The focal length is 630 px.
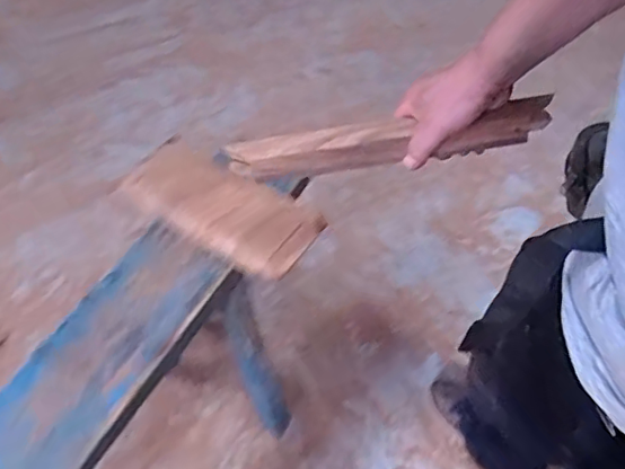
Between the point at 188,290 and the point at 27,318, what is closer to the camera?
the point at 188,290

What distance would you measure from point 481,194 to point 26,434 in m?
1.244

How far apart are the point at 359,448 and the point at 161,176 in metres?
0.642

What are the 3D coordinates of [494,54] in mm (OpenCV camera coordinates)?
(162, -160, 562)

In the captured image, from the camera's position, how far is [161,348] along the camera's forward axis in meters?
0.771

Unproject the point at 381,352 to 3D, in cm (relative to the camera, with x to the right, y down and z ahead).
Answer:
(14.7, 25.0, 134.0)

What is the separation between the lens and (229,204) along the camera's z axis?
3.009ft

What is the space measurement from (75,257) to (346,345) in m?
0.651

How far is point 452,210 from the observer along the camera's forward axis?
5.268 ft

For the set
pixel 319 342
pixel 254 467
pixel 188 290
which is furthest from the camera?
pixel 319 342

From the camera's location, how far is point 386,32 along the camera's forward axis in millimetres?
2141

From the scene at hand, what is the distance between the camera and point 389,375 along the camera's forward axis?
1302 millimetres

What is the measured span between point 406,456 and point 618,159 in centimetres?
99.6

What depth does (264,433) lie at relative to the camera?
121.2cm

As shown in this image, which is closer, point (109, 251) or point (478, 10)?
point (109, 251)

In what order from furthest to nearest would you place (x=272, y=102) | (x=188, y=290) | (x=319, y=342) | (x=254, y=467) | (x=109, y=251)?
1. (x=272, y=102)
2. (x=109, y=251)
3. (x=319, y=342)
4. (x=254, y=467)
5. (x=188, y=290)

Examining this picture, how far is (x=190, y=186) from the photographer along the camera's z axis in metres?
0.933

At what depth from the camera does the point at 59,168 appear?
1.630 metres

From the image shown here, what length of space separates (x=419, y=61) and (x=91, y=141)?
1063 mm

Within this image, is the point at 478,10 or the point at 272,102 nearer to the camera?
the point at 272,102

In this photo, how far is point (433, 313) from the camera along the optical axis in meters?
1.401

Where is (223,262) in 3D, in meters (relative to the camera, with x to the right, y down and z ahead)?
(-0.119, 0.037, 0.846)

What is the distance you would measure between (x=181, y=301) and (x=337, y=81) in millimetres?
1234
